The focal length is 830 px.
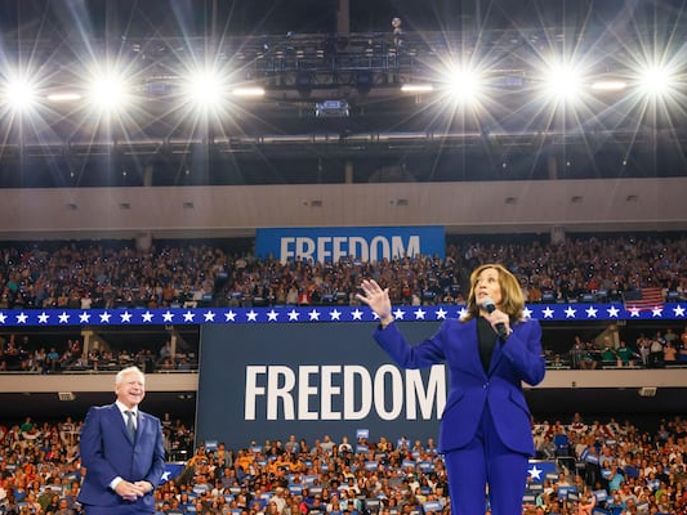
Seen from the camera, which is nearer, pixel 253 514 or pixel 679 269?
pixel 253 514

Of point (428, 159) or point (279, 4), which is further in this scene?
point (428, 159)

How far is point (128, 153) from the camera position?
83.3 ft

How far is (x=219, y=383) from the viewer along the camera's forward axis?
21638 mm

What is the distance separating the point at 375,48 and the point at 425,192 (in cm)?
779

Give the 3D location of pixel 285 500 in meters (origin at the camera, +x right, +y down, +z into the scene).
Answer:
(-1.08, 4.53, 15.44)

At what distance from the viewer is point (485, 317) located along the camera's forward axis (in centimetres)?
356

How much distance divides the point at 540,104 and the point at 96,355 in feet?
46.2

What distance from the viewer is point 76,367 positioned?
22.8 meters

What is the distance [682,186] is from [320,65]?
13232 mm

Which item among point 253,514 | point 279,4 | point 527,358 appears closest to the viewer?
point 527,358

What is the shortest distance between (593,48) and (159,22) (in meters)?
10.4

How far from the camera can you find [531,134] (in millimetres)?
24223

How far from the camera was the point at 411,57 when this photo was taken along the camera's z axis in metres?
20.1

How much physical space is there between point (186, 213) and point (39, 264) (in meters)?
5.03

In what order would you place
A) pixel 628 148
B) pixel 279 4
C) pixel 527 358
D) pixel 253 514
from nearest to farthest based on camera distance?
pixel 527 358, pixel 253 514, pixel 279 4, pixel 628 148

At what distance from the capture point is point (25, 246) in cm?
2904

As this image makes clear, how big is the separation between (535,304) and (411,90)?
21.5 feet

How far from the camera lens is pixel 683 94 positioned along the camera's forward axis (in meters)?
22.0

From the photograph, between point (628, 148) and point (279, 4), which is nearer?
point (279, 4)

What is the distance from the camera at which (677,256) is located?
25680mm

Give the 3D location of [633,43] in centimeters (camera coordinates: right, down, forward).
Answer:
(684, -506, 1955)

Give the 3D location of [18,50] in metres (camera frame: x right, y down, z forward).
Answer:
(-7.74, -4.93, 19.74)
